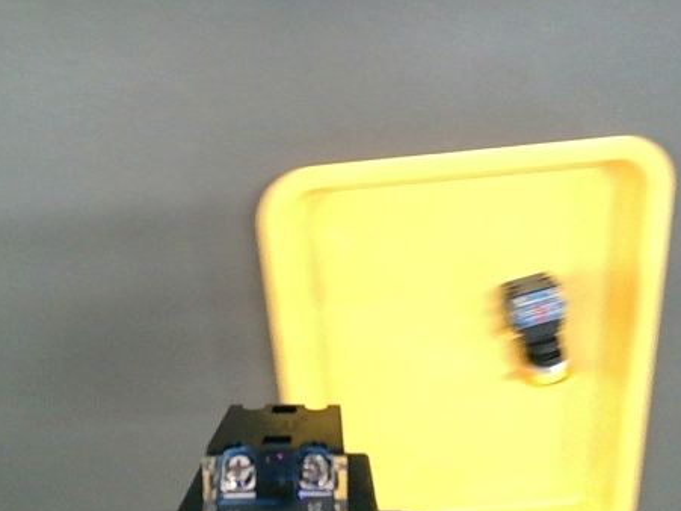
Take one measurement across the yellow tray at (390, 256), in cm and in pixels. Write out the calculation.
Actual size ≈ 27.2 cm
Edges: (277, 373), (656, 336)
Size in pixels = √((656 − 277)² + (373 − 336)²) = 381 px
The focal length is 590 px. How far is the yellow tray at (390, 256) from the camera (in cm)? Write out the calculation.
Distance from the camera = focal length × actual size / size in pixels = 590 × 27.2 / 381 = 42.1 cm
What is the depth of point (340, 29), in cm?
36.7
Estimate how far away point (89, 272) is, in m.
0.425
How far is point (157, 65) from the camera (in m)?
0.375
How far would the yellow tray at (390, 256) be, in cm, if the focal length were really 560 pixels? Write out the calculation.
Distance from the camera = focal length × actual size / size in pixels = 560 × 27.2 / 381 = 40.0 cm
